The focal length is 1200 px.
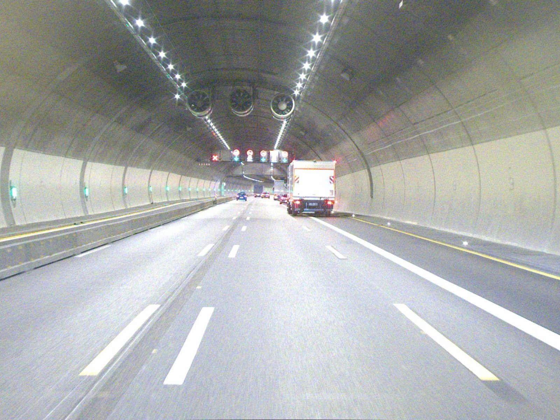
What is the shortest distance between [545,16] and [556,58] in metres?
1.89

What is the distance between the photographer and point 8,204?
4396 cm

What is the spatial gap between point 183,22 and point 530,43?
2210cm

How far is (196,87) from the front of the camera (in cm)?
7286

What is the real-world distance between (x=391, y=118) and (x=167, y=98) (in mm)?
19414

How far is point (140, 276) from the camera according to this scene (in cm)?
2048

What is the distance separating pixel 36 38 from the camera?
121ft

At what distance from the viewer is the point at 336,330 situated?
1308 cm

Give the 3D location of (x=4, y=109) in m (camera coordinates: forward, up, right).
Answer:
(40.59, 3.37, -9.32)

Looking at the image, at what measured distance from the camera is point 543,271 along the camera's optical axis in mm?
22892

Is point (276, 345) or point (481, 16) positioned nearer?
point (276, 345)

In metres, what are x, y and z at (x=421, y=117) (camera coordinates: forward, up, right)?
(48.00, 3.69, 5.65)

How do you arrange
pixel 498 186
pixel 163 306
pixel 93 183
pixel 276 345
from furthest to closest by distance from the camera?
pixel 93 183, pixel 498 186, pixel 163 306, pixel 276 345

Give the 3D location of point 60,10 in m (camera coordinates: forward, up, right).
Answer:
(35.48, 5.87, -6.52)

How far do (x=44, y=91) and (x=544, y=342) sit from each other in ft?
112

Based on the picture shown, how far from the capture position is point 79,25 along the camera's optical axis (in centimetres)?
3871

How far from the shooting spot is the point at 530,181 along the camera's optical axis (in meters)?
32.9

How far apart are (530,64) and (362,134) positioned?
4627cm

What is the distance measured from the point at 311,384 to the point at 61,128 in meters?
44.0

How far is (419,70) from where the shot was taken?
40618 millimetres

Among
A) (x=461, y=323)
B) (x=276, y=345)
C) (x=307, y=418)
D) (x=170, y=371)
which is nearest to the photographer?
(x=307, y=418)

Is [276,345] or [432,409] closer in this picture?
[432,409]

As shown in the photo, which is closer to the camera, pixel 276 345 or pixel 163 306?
pixel 276 345
